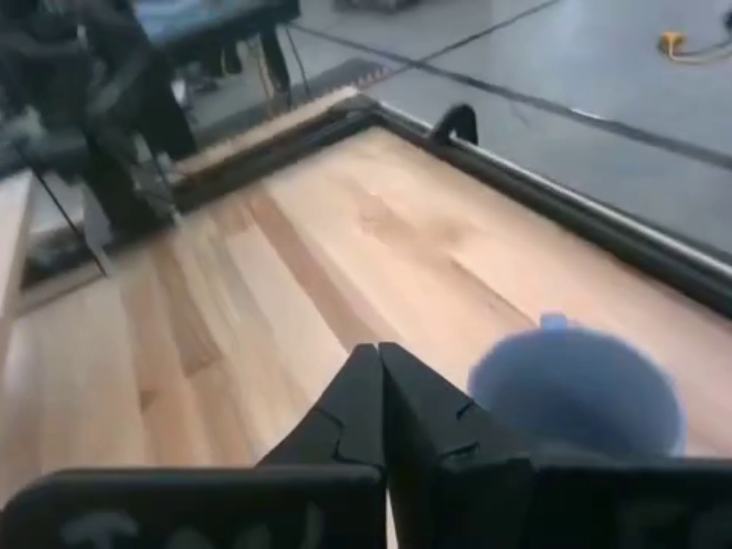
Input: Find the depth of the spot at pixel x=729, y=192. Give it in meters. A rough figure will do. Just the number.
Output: 1.76
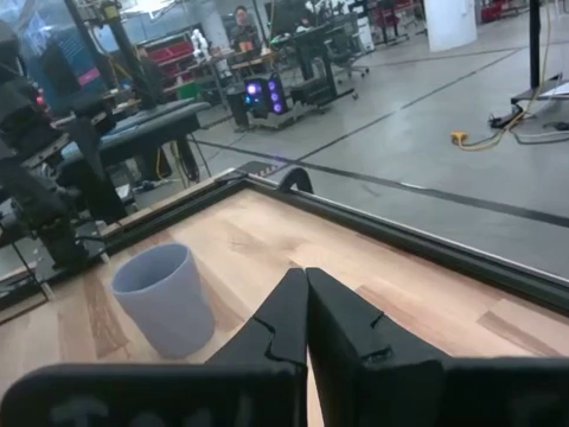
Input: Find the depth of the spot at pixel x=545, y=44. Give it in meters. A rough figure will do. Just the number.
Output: 3.53
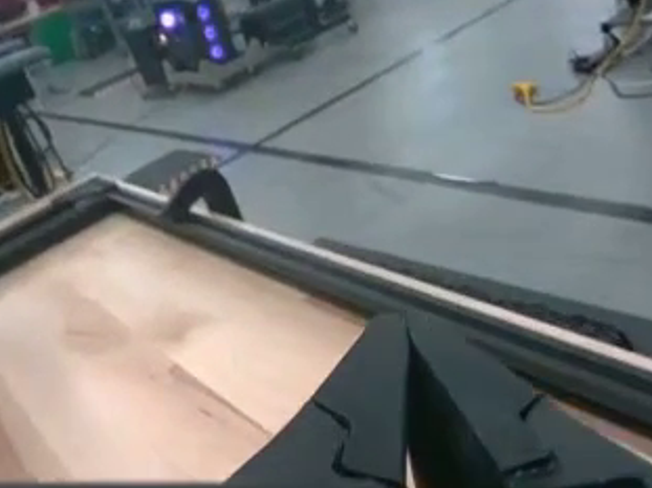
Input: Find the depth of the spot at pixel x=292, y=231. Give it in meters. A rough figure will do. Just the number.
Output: 2.59
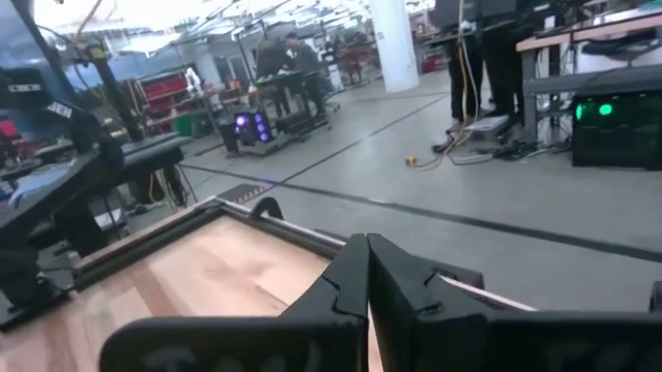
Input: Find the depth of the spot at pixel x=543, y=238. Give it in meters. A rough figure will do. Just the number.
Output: 1.70
